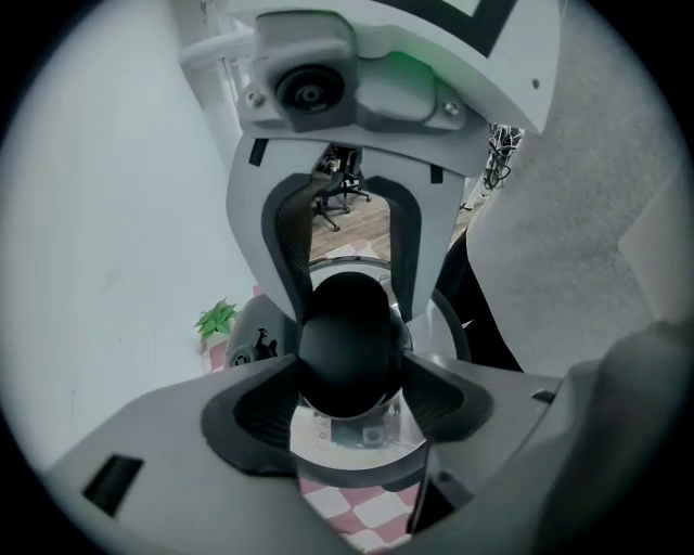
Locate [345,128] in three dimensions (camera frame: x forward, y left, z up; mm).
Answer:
(58, 1, 64)

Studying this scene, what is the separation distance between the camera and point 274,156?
6.6 cm

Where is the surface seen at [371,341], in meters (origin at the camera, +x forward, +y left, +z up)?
(0.084, -0.013, -0.037)

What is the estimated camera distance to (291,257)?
0.100 meters

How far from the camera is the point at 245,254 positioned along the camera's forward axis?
9.3 centimetres

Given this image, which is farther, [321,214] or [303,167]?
[321,214]

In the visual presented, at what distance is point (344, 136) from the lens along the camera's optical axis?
60 millimetres

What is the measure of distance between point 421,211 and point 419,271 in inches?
1.46

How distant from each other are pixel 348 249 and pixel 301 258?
427 millimetres

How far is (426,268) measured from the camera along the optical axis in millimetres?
97

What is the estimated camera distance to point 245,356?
4.42 inches

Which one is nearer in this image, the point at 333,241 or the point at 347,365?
the point at 347,365

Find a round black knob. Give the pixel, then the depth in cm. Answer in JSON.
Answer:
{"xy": [350, 340], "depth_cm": 8.5}

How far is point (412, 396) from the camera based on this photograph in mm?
66

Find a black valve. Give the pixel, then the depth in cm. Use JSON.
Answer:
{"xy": [260, 348], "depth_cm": 11.5}

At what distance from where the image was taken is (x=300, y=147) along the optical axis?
0.064m

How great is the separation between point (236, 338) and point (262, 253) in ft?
0.278

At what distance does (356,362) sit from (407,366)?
1.06 inches

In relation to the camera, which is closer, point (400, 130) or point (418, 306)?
point (400, 130)
